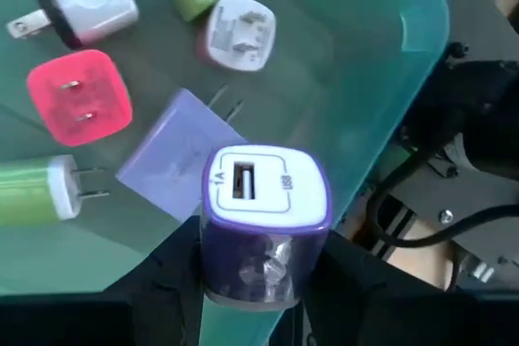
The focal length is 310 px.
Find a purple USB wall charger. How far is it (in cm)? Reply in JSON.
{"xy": [265, 216], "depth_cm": 6.5}
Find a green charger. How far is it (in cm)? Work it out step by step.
Pixel: (32, 190)
Edge pixels: (39, 158), (49, 222)
Size in the image = √((49 − 39)² + (222 − 158)²) = 65 px
True size ≈ 3.1 cm
Distance = focal length × true size / size in the image = 310 × 3.1 / 65 = 14.8 cm
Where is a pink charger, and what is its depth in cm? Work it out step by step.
Pixel: (80, 96)
Edge pixels: (39, 113), (124, 81)
Size in the image = √((124 − 39)² + (113 − 81)²) = 91 px
True size ≈ 3.6 cm
Distance = focal length × true size / size in the image = 310 × 3.6 / 91 = 12.3 cm
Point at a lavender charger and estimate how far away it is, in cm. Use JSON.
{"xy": [170, 153], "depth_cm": 15.5}
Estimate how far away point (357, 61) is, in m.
0.190
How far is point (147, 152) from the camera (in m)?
0.151
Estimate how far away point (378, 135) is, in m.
0.153
